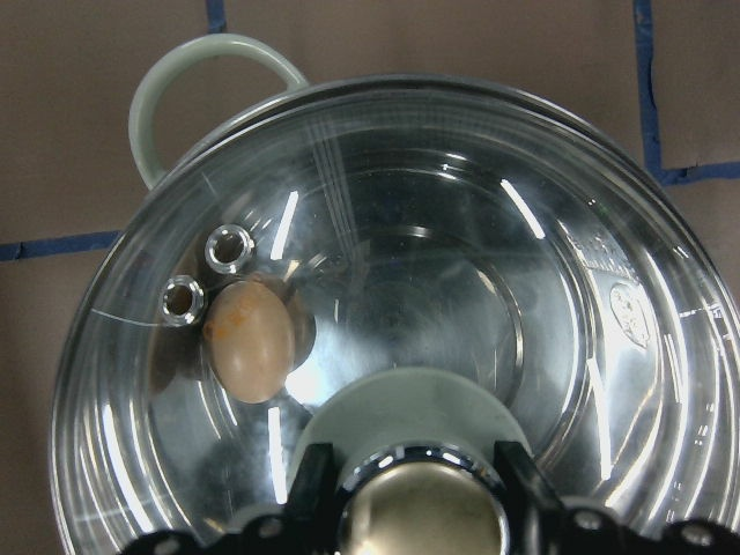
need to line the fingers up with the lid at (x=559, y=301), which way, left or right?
It's right for the lid at (x=559, y=301).
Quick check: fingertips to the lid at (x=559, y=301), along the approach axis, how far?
The lid at (x=559, y=301): 117mm.
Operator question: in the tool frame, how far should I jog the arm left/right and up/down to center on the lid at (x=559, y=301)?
It's 82mm right and 33mm up.
